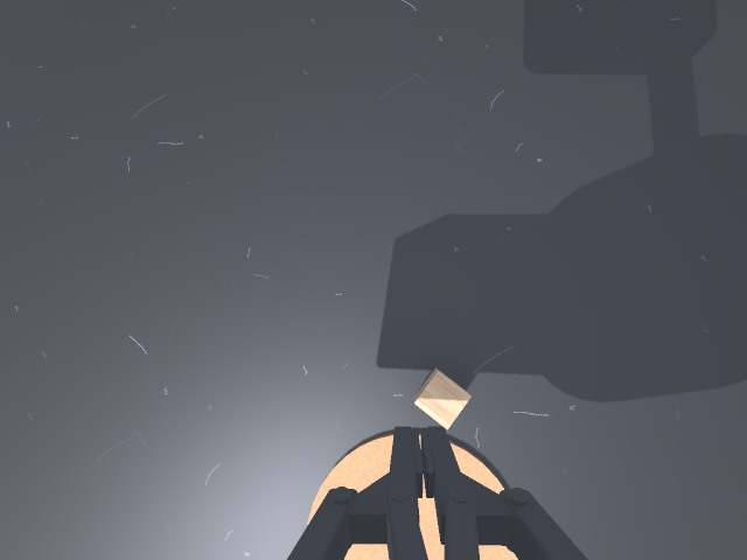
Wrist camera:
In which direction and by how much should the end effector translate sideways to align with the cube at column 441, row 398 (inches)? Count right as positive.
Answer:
0.6
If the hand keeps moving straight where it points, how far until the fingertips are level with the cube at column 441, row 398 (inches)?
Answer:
1.6
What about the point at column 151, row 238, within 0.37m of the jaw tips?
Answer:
yes
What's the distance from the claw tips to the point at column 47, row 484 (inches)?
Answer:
8.4
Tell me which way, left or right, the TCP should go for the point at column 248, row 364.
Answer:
left
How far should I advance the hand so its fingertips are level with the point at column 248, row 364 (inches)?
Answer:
2.8
